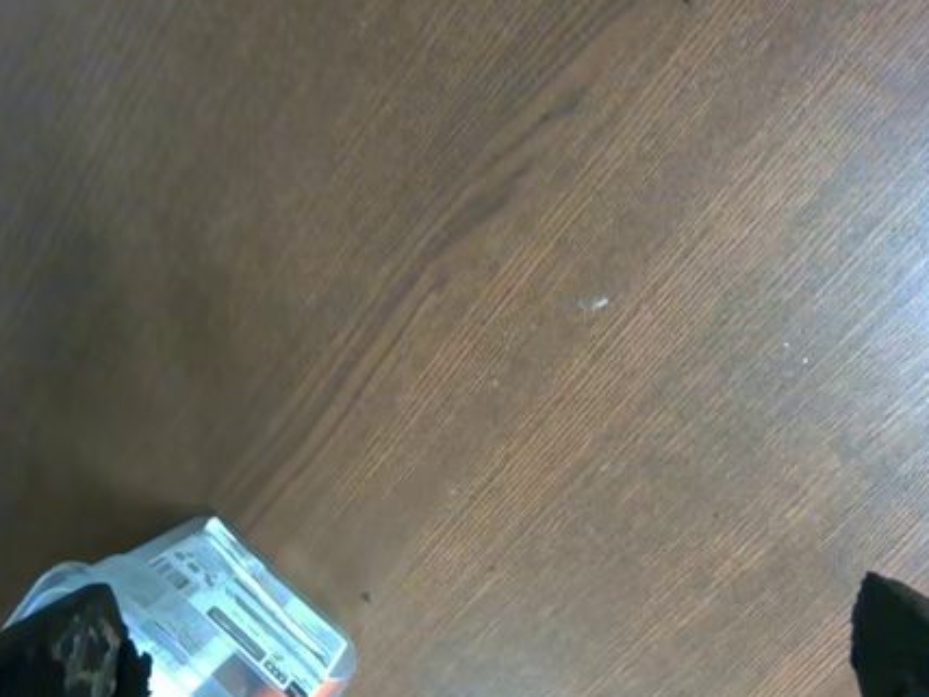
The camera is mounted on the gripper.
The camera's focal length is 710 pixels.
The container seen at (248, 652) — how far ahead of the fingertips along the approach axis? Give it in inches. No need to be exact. 6in.
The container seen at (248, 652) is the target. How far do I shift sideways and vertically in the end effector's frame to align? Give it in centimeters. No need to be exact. Left by 9cm, then down by 16cm.
